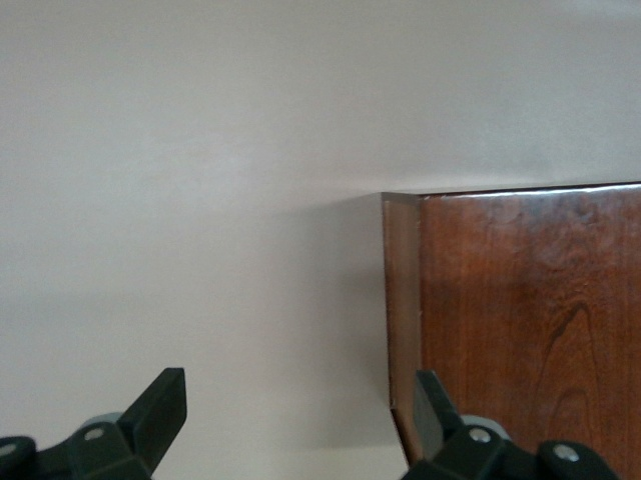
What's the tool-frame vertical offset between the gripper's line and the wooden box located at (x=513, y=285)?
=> up 0.4 cm
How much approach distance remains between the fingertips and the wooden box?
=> 21.1 cm
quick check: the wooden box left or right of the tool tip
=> right
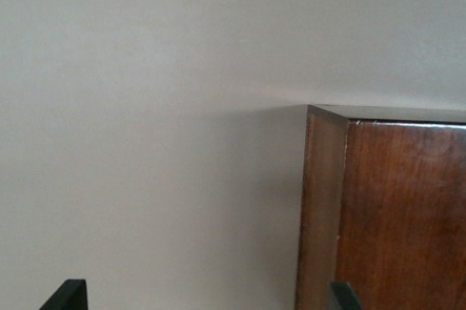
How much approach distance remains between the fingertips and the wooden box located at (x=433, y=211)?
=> 22.0 cm
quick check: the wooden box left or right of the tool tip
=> right
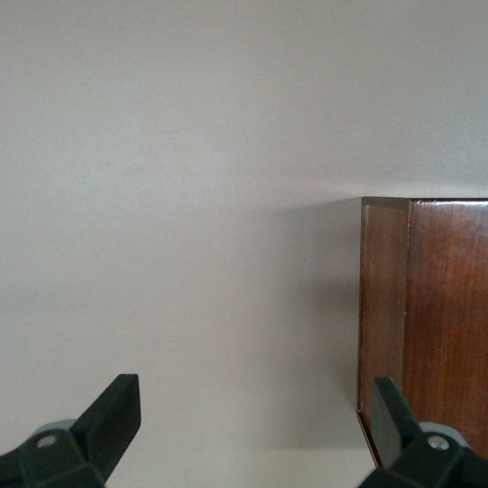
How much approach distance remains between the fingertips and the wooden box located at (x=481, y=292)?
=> 22.8 cm
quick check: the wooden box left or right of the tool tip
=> right
